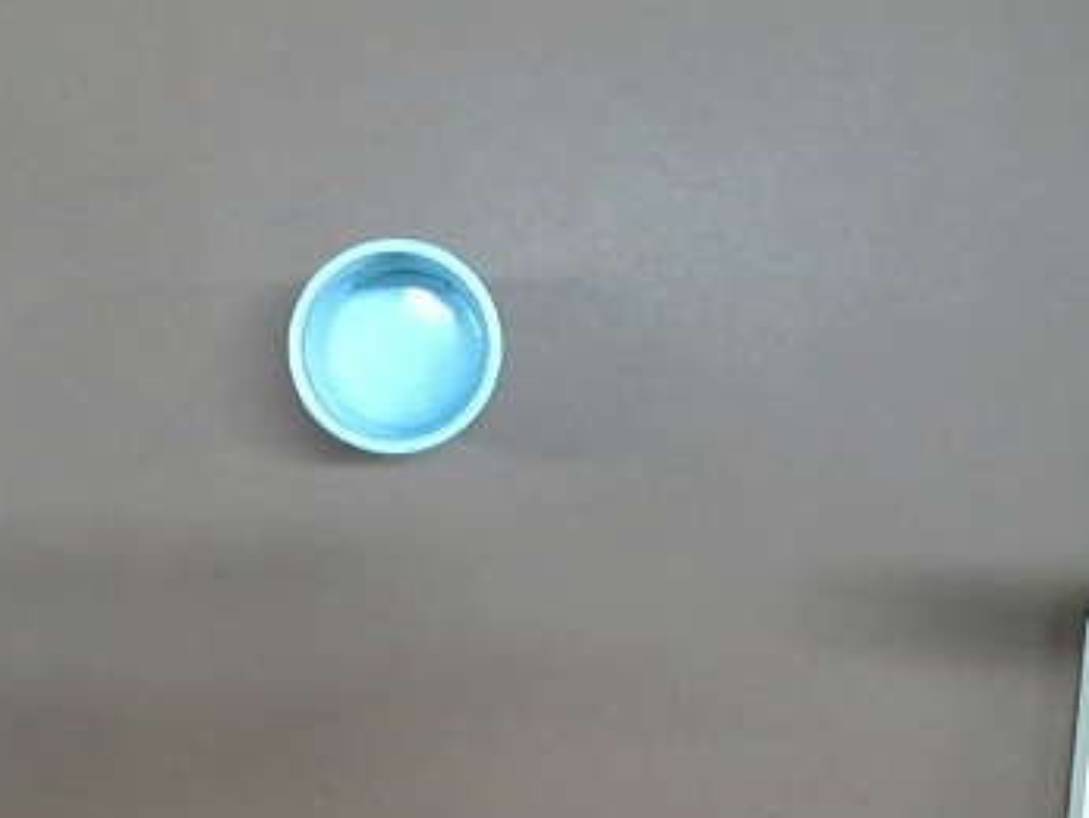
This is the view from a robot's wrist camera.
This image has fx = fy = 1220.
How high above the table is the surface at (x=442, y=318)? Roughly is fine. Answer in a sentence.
Its height is 34 millimetres.
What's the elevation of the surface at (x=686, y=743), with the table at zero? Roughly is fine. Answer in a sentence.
Its height is 0 millimetres.
